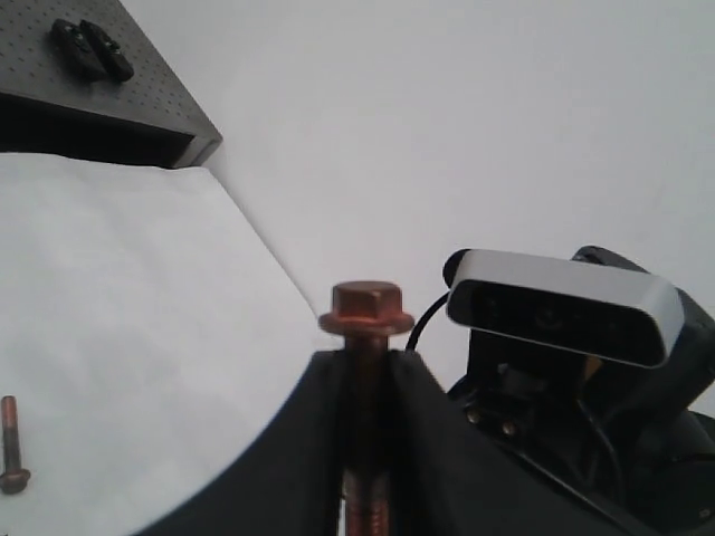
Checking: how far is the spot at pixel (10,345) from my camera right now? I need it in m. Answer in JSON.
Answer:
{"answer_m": 0.448}
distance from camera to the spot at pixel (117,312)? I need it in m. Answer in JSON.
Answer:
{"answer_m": 0.556}
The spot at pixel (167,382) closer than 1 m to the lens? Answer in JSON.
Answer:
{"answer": true}
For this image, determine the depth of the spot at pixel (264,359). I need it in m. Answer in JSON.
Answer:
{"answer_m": 0.680}
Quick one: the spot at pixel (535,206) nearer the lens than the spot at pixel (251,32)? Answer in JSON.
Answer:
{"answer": true}
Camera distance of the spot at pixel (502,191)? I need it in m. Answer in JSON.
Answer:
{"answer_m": 0.723}
